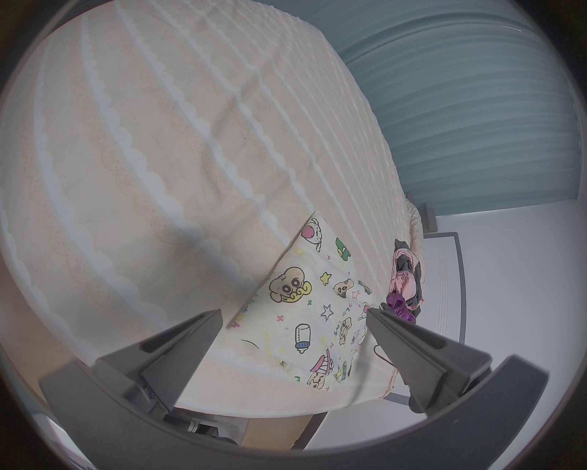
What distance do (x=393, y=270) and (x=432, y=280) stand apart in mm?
863

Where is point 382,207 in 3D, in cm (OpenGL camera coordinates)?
(36.0, 11.1, -57.3)

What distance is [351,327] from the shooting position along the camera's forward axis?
0.251 meters

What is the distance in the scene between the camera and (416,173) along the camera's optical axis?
118.5 cm

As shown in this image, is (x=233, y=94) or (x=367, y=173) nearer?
(x=233, y=94)

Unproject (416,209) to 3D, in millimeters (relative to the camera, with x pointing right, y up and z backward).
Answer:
(1099, 222, -1166)

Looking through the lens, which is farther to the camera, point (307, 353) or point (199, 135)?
point (307, 353)

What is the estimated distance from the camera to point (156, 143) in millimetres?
109

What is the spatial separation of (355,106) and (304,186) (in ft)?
2.016

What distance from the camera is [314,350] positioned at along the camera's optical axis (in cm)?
16.4

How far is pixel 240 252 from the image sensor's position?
164 mm

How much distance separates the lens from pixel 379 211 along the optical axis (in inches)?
20.79

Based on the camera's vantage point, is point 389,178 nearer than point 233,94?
No

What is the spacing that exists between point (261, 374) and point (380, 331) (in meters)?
0.174

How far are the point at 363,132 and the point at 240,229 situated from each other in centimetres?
66.3

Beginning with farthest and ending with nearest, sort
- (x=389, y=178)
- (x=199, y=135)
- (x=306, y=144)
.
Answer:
(x=389, y=178) → (x=306, y=144) → (x=199, y=135)

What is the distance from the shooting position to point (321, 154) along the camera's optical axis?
0.972ft

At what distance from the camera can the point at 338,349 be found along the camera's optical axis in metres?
0.220

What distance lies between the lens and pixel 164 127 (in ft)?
0.365

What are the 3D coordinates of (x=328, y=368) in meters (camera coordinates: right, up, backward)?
(0.049, -0.179, -0.171)

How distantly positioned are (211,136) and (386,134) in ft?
4.903

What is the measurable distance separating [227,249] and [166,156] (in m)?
0.111

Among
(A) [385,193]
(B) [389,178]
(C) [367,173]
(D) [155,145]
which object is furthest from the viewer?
(B) [389,178]
